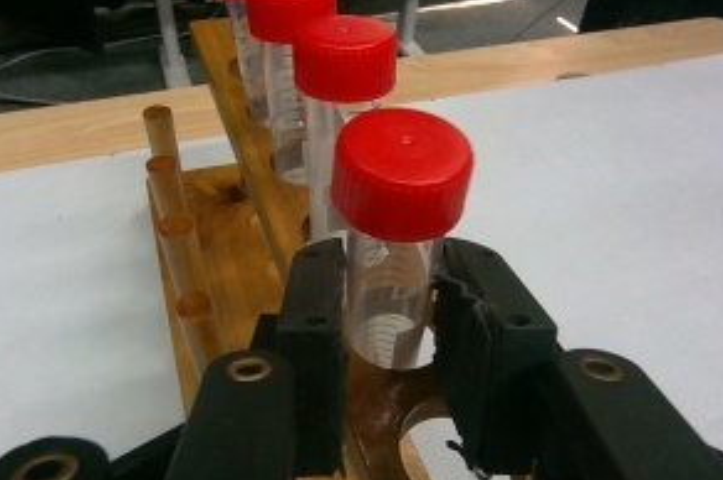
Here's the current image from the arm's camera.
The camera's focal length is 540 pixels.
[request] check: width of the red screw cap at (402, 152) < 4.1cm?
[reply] Yep
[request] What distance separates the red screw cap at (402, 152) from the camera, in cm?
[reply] 7.0cm
